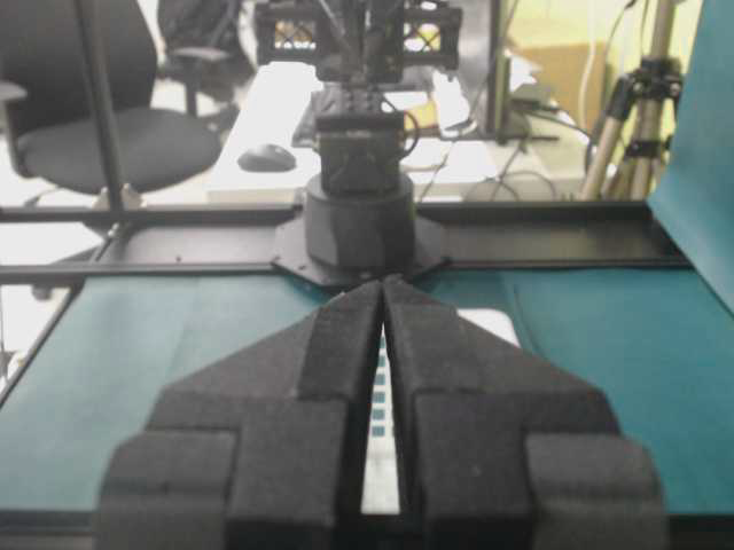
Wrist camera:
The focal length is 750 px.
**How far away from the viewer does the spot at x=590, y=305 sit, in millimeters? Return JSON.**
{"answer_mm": 757}

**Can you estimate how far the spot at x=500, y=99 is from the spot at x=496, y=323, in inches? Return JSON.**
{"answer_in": 35.3}

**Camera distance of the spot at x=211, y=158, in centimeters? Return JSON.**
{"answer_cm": 181.9}

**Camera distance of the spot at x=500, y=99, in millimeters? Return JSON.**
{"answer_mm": 1315}

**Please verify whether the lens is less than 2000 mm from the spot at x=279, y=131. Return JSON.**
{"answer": true}

